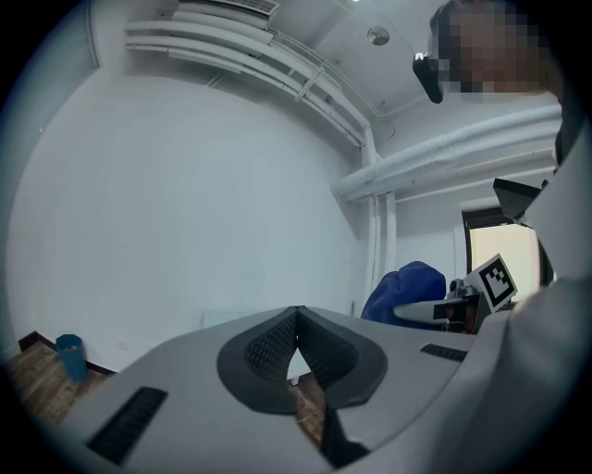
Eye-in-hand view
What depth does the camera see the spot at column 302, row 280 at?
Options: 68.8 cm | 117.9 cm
117.9 cm
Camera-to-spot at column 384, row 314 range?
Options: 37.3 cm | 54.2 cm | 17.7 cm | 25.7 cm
17.7 cm
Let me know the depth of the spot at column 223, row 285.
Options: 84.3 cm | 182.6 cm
84.3 cm
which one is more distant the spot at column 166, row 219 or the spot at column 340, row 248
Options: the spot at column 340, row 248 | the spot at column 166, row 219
the spot at column 340, row 248
